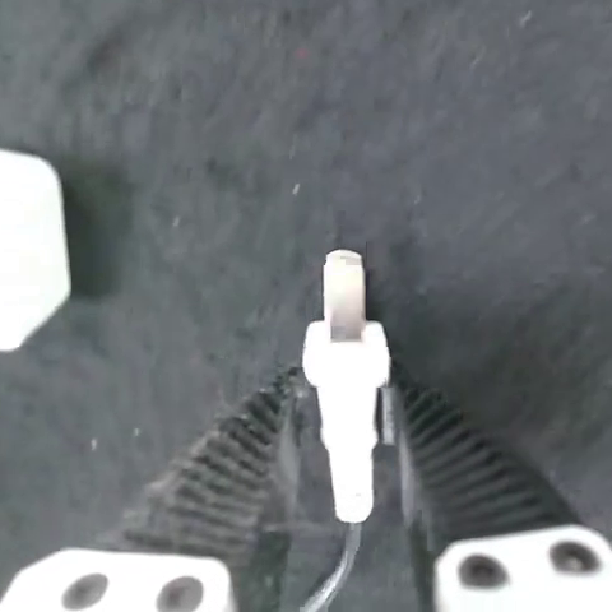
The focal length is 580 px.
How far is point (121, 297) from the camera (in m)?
0.115
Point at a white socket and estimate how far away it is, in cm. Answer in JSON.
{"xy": [17, 262], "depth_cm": 9.7}
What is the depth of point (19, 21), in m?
0.095
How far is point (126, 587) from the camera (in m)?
0.072
